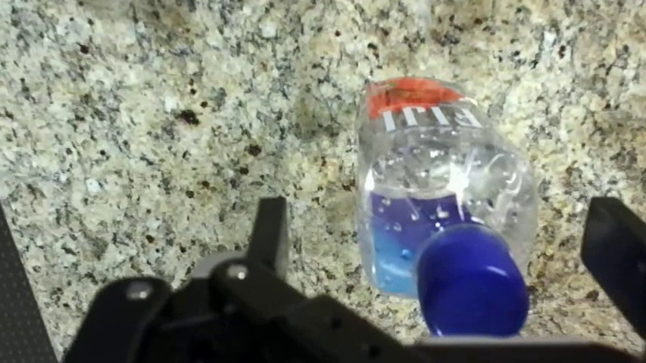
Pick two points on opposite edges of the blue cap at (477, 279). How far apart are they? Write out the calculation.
True size ≈ 3.0 cm
Opposite edges: (416, 279), (523, 279)
Size in the image = 523 - 416 = 107 px
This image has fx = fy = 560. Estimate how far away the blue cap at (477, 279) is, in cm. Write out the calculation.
Distance = focal length * true size / size in the image = 560 * 3.0 / 107 = 15.7 cm
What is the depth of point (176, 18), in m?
0.30
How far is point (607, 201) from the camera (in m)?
0.16
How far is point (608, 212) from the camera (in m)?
0.15
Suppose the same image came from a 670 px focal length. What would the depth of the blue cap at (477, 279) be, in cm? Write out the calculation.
Distance = focal length * true size / size in the image = 670 * 3.0 / 107 = 18.8 cm
